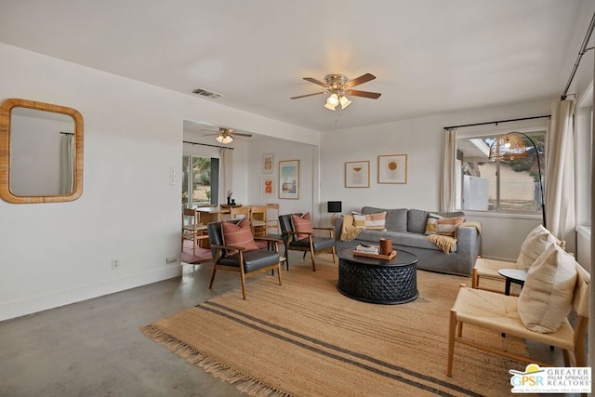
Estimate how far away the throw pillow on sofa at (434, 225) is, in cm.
503.7
